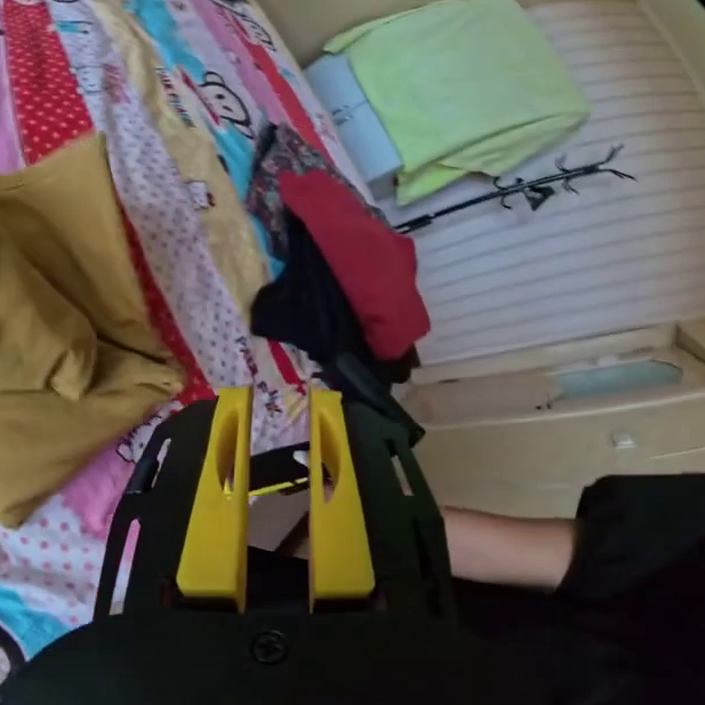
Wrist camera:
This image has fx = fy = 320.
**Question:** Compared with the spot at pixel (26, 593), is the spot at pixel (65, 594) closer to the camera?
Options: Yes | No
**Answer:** No

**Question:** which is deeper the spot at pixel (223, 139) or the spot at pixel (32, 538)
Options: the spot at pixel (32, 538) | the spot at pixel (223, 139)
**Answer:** the spot at pixel (223, 139)

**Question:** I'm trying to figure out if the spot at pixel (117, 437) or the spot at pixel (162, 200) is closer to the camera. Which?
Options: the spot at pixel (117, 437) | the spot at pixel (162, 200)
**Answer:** the spot at pixel (117, 437)

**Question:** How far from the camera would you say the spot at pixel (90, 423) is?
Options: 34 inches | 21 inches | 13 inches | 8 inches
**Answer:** 8 inches

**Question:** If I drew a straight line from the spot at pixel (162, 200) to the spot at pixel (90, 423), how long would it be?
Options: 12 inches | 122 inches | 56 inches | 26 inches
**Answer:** 12 inches

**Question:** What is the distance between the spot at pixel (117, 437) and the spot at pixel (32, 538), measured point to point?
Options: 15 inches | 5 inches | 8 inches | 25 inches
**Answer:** 5 inches

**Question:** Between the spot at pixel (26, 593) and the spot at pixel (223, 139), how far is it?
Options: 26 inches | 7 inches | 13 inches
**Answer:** 26 inches

